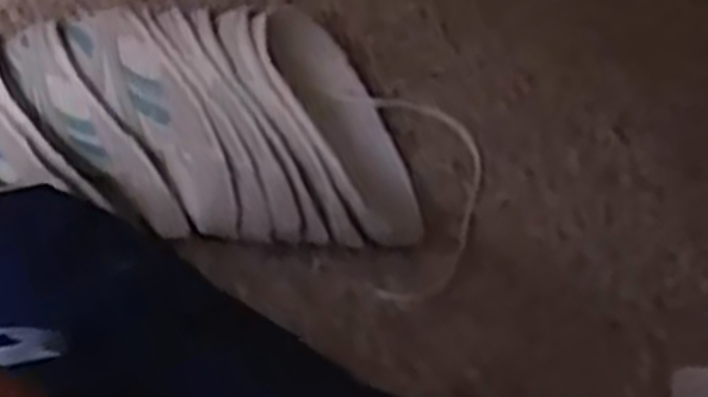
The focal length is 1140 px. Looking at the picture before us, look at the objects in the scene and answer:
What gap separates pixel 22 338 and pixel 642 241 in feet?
2.29

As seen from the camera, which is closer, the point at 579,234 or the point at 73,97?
the point at 73,97

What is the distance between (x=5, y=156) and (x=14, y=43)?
9.4 centimetres

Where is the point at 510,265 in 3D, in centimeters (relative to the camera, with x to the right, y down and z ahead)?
(12.6, 5.6, 97.1)

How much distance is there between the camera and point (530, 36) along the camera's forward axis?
109.6 centimetres

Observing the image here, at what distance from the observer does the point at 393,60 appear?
3.551 feet

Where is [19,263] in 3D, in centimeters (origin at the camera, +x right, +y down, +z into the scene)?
(-13.8, 2.7, 45.6)

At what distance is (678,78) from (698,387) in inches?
12.27

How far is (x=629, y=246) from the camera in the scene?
39.07 inches

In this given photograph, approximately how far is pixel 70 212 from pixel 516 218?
57.4 centimetres

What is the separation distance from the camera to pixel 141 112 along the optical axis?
0.89 meters

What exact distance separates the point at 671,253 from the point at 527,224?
0.12 meters

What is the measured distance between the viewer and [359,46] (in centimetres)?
108.4

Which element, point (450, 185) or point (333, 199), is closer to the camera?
point (333, 199)

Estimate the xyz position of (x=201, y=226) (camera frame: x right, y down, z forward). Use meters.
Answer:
(-0.123, 0.022, 0.915)

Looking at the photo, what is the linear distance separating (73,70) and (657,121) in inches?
20.11

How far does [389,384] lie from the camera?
90.2 centimetres

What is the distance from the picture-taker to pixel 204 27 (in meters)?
0.91

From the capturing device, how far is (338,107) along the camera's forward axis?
1.00 metres

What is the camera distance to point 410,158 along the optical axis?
101.5 cm
